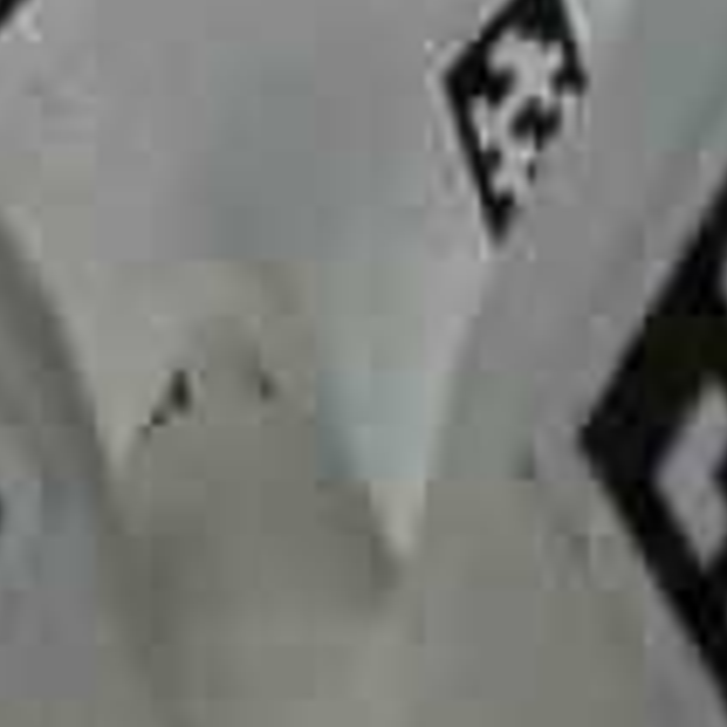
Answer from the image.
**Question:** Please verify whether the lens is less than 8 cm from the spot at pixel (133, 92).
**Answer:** No.

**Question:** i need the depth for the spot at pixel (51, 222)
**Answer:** About 17.3 cm.

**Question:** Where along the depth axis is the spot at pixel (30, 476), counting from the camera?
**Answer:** It's about 6.5 cm away.

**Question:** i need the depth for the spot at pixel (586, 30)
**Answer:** 18.8 cm.

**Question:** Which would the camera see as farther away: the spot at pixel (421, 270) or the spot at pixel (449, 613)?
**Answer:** The spot at pixel (421, 270) is the farther one.

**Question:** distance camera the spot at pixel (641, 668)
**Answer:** About 7.4 cm from the camera.

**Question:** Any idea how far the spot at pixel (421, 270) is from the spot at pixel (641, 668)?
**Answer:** approx 11.6 cm

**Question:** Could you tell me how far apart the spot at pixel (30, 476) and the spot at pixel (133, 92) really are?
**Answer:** That's roughly 11.3 cm.

